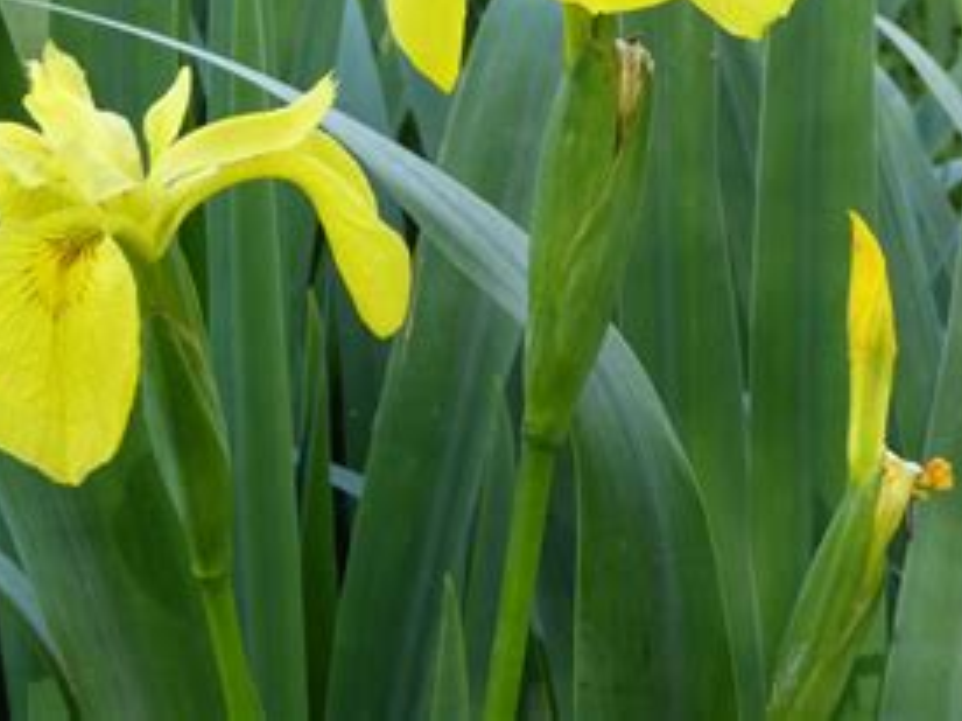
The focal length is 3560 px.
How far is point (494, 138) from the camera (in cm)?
79.8
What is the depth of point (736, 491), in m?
0.775
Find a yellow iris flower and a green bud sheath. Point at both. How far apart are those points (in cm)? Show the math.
Yellow iris flower: pixel (89, 239), depth ≈ 57.6 cm
Green bud sheath: pixel (582, 222), depth ≈ 62.6 cm
Difference in the image plane ≈ 8.2 cm
Depth difference = 62.6 - 57.6 = 5.0 cm
Straight-line distance = √(difference in the image plane² + depth difference²) = √(8.2² + 5.0²) = 9.6 cm
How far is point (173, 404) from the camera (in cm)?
60.8
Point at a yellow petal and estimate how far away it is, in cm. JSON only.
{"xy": [40, 344], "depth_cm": 56.3}
